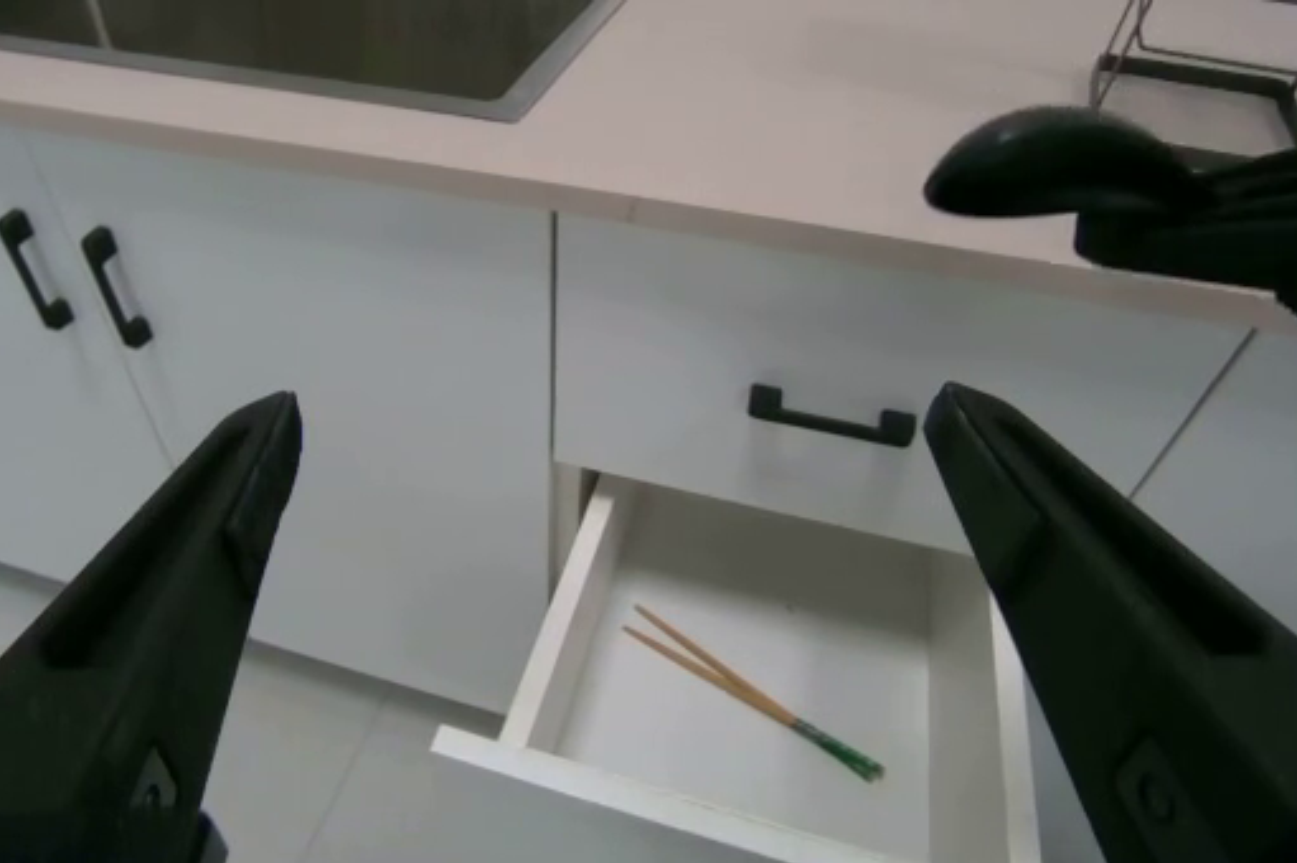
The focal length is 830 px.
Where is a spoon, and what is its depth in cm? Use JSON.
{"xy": [1052, 161], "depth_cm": 20.1}
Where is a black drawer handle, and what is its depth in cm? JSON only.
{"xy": [97, 244], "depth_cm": 60.7}
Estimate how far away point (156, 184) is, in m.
0.566
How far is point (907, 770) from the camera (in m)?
0.665
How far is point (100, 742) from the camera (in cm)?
7.2
